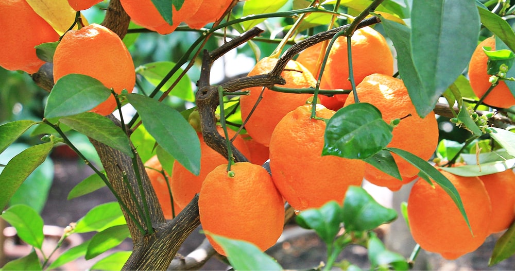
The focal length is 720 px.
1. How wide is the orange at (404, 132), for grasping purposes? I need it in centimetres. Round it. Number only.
8
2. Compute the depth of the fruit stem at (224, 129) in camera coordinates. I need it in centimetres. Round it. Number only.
53
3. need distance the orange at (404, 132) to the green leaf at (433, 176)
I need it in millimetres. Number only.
58
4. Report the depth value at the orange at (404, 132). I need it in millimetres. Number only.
535
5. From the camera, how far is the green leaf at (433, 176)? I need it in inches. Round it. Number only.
19
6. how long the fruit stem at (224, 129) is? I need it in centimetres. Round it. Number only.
6
